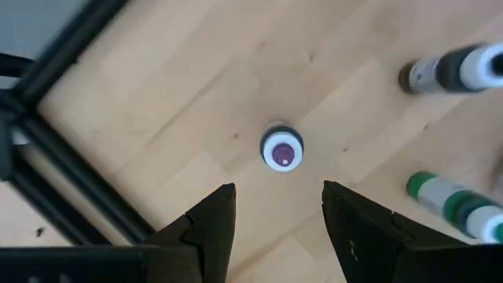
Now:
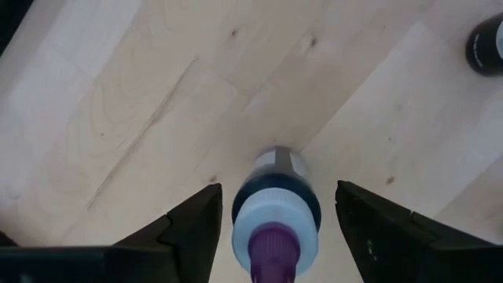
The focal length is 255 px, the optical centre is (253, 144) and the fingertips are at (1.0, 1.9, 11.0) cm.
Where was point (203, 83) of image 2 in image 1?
[238, 73]
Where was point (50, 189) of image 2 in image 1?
[121, 129]
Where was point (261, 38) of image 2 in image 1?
[279, 50]
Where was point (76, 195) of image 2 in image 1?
[139, 135]
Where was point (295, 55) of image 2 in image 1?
[299, 64]
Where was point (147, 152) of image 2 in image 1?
[194, 113]
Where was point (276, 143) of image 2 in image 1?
[279, 117]
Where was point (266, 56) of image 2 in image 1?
[280, 61]
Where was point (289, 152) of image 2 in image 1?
[287, 124]
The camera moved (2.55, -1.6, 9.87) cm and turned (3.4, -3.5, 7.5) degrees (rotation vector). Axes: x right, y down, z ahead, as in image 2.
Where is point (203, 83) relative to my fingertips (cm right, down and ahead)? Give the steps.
In image 1: (238, 73)
Lens distortion: small
Without the rotation = (238, 73) rotated by (-3.4, 3.5, -7.5) degrees = (246, 91)
Parallax in x = 246 - 203 = 43 px
Pixels from centre = 246 - 253 = -7 px
Depth = (focal length * move right - pixels from centre * move ahead) / parallax = (255 * 2.55 - (-7) * 9.87) / 43 = (650.25 - (-69.09)) / 43 = 719.34 / 43 = 16.7 cm
Right of the camera = (x - centre x) * depth / focal length = (203 - 253) * 16.7 / 255 = -3.3 cm
Down from the camera = (y - centre y) * depth / focal length = (83 - 144) * 16.7 / 255 = -4.0 cm
From the fingertips = (right, down, depth) - fingertips = (-3.3, -4.0, 16.7) - (1.0, 1.9, 11.0) = (-4.3, -5.9, 5.7) cm
Would the fingertips close on that exact spot? no
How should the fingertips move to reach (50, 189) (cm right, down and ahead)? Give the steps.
In image 1: (121, 129)
Lens distortion: small
Without the rotation = (121, 129) rotated by (-3.4, 3.5, -7.5) degrees = (140, 160)
Parallax in x = 140 - 50 = 90 px
Pixels from centre = 140 - 253 = -113 px
Depth = (focal length * move right - pixels from centre * move ahead) / parallax = (255 * 2.55 - (-113) * 9.87) / 90 = (650.25 - (-1115.31)) / 90 = 1765.56 / 90 = 19.6 cm
Right of the camera ≈ -15.8 cm
Down from the camera ≈ 3.5 cm
From the fingertips = (right, down, depth) - fingertips = (-15.8, 3.5, 19.6) - (1.0, 1.9, 11.0) = (-16.8, 1.6, 8.6) cm
Would the fingertips close on that exact spot? no
